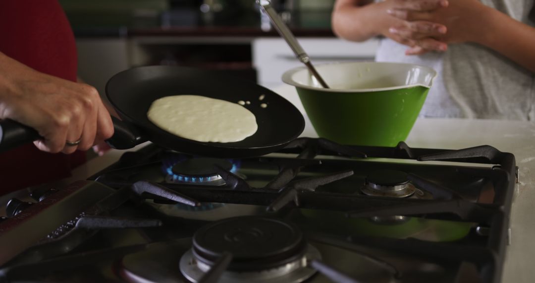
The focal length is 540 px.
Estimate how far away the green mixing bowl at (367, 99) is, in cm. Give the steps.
Edge pixels: (281, 77), (432, 84)
Actual span ≈ 20.7 cm
Span in pixels = √((432 − 281)² + (84 − 77)²) = 151 px
Depth = focal length × actual span / span in pixels = 540 × 20.7 / 151 = 74.0 cm
